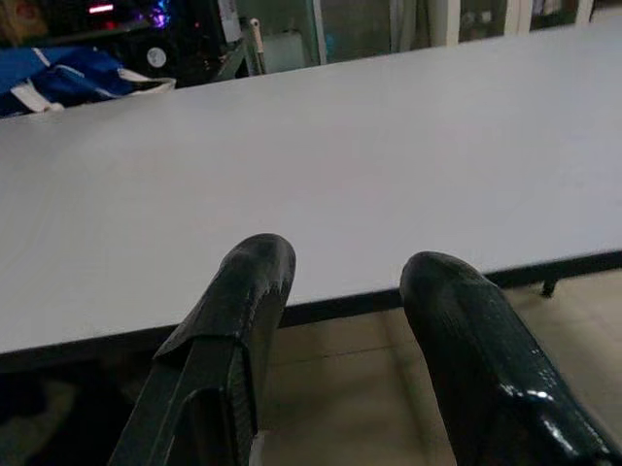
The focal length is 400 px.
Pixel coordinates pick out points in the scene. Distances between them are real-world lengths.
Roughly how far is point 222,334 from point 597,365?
3.432 feet

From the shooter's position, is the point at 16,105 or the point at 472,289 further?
the point at 16,105

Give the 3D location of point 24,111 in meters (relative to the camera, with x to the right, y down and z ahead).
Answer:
(-0.610, -0.256, 0.830)

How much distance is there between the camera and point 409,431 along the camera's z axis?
0.803 metres

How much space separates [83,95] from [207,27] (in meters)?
0.369

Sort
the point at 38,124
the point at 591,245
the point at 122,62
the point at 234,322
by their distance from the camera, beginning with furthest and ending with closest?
the point at 122,62
the point at 38,124
the point at 591,245
the point at 234,322

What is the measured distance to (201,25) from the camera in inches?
40.25

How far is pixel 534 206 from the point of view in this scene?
282 mm

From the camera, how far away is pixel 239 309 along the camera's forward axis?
0.220ft

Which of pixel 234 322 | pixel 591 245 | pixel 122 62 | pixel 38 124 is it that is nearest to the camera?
pixel 234 322

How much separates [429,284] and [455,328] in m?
0.015

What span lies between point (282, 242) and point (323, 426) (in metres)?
0.833

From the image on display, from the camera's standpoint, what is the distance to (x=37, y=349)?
0.223 meters

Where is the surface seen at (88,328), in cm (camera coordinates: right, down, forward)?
(-13.2, 5.7, 23.1)

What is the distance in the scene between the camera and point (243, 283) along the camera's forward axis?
0.242 ft

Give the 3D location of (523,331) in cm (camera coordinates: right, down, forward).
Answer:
(3.4, 1.6, 6.5)

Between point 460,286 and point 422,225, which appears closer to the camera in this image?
point 460,286

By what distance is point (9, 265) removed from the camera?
0.991 ft

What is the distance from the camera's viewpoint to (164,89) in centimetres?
85.1

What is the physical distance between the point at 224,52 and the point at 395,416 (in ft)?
3.258

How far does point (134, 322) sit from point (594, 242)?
281mm

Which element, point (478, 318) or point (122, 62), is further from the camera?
point (122, 62)

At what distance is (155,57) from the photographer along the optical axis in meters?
0.935
